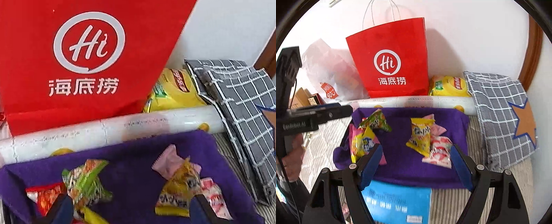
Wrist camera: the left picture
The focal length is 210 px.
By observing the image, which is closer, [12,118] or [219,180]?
[12,118]

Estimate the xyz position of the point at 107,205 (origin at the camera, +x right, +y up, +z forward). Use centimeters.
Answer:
(-3.9, -12.0, 25.3)

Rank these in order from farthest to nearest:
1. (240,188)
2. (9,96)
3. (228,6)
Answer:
(228,6) → (240,188) → (9,96)

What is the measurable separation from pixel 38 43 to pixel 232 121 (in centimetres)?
32.9

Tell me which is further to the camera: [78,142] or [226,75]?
[226,75]

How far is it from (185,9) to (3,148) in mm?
273

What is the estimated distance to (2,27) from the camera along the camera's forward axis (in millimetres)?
169

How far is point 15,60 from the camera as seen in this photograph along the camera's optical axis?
0.673 feet

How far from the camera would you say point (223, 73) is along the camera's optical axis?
1.462 feet

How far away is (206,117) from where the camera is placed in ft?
1.231

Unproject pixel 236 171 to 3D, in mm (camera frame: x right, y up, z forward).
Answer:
(193, -110, 370)

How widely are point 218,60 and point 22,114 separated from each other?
1.500ft

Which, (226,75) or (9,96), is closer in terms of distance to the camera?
(9,96)

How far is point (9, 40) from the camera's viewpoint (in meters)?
0.184

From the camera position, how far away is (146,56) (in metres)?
0.274

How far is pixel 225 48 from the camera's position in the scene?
1.660 feet

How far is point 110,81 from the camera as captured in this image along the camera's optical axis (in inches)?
11.18

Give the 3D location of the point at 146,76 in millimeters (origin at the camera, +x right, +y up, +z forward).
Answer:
(13, 51, 302)

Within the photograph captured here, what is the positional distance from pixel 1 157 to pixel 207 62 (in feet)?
1.473

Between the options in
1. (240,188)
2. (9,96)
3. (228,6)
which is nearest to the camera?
(9,96)

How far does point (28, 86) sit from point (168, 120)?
210mm

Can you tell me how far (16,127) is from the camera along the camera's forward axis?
274 millimetres

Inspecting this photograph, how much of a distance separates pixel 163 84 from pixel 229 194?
23.3cm
